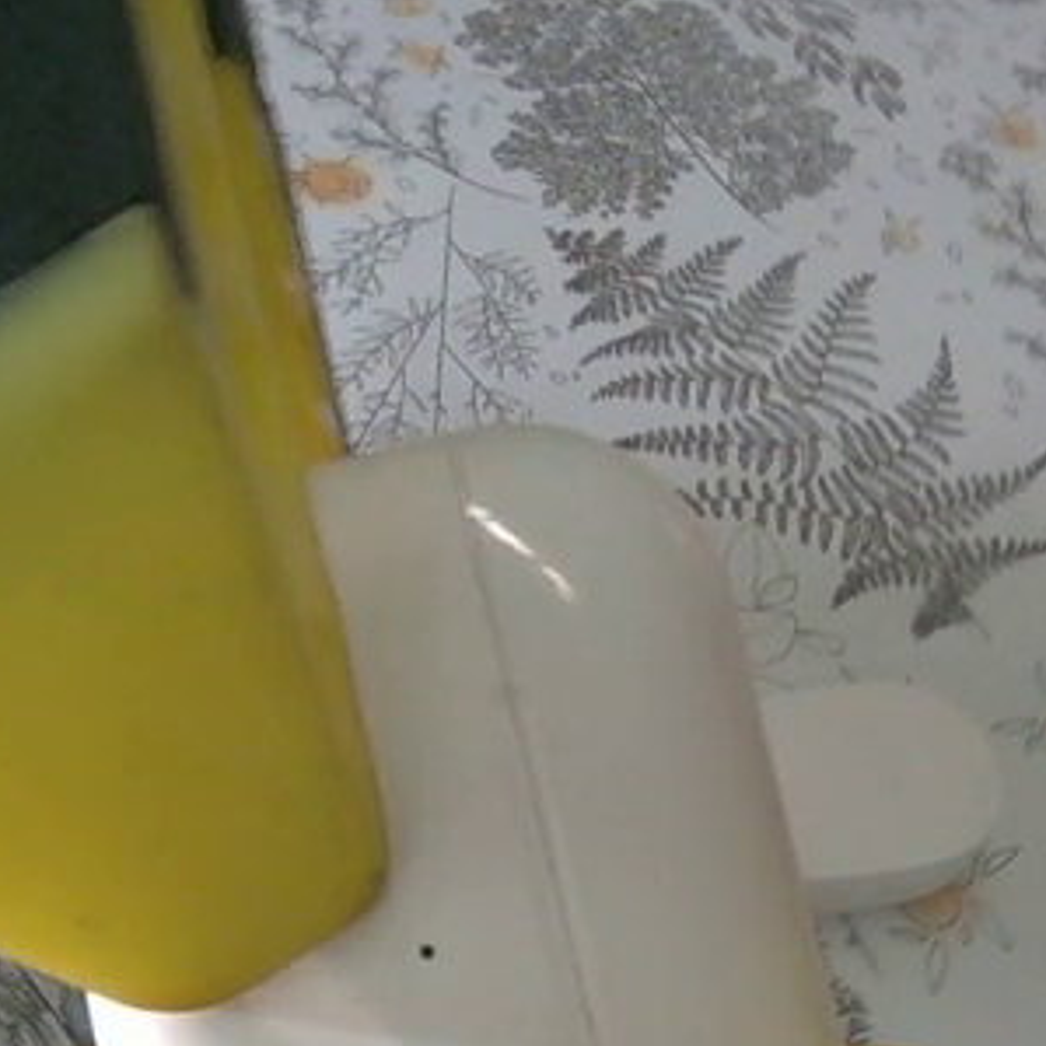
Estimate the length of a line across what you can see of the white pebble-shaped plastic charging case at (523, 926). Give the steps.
True size ≈ 4.3 cm
Opposite edges: (95, 1022), (795, 866)
Size in the image = √((795 - 95)² + (1022 - 866)²) = 717 px
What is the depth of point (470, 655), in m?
0.078
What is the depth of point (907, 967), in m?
0.261
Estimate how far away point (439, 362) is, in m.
0.352
